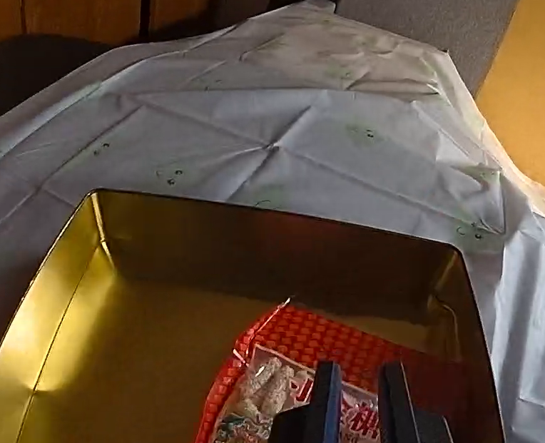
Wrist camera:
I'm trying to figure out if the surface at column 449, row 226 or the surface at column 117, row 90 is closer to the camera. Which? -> the surface at column 449, row 226
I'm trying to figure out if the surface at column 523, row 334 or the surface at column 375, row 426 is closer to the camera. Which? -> the surface at column 375, row 426
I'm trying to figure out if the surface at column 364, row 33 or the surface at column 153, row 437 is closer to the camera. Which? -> the surface at column 153, row 437
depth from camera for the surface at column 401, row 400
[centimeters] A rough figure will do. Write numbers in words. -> nine centimetres
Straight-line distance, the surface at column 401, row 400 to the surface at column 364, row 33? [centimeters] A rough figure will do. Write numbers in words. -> eighty-one centimetres
